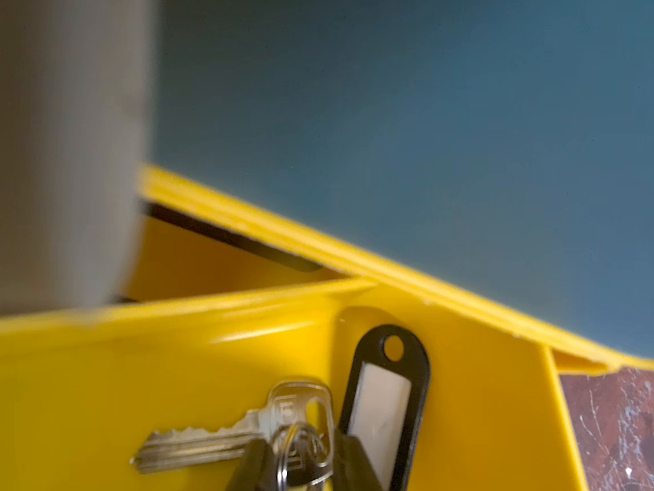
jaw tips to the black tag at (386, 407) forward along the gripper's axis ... 1.4 centimeters
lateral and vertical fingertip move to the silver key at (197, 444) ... Left: 2.7 centimeters, up: 0.1 centimeters
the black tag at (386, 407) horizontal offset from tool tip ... Right: 2.3 centimeters
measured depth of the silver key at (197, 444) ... 9.6 centimeters
